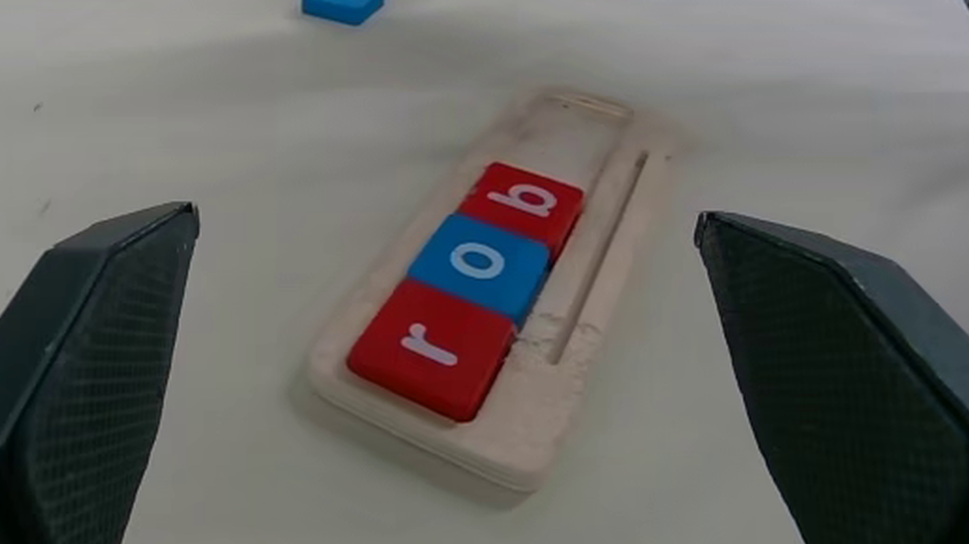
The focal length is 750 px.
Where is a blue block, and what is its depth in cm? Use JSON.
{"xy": [495, 268], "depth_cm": 18.9}
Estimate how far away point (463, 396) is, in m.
0.16
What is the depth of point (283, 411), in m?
0.17
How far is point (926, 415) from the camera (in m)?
0.06
